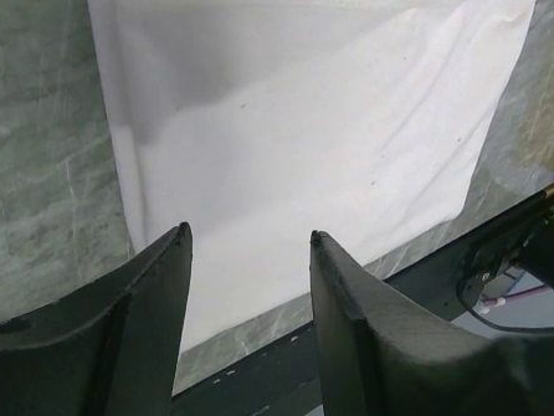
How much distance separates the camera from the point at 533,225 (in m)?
0.483

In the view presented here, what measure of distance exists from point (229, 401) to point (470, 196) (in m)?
0.249

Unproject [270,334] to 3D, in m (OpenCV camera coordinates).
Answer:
(-0.005, 0.087, 0.340)

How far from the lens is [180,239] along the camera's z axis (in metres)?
0.134

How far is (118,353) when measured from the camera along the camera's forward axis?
82mm

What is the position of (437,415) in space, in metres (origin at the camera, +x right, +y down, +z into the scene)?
(0.016, 0.020, 0.048)

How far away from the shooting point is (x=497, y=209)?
1.470 feet

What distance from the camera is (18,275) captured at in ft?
0.663

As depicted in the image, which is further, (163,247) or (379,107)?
(379,107)

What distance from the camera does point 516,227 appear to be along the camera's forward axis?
18.53 inches

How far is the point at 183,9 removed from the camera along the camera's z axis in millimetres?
174

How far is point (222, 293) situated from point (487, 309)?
0.405 metres

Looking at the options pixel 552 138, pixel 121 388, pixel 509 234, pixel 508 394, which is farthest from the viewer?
pixel 509 234

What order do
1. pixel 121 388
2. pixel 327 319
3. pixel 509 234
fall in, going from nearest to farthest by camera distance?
pixel 121 388, pixel 327 319, pixel 509 234

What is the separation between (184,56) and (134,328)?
12.1 cm

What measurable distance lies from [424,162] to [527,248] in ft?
0.861

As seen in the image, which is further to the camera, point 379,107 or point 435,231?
point 435,231

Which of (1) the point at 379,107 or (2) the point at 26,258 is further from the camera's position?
(1) the point at 379,107

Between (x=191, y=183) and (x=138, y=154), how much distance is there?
2.8cm

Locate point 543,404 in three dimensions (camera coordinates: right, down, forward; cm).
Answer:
(1.7, 1.3, 3.2)

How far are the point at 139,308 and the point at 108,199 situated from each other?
0.406ft

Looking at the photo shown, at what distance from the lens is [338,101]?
230mm

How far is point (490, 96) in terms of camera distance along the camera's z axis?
0.294 m
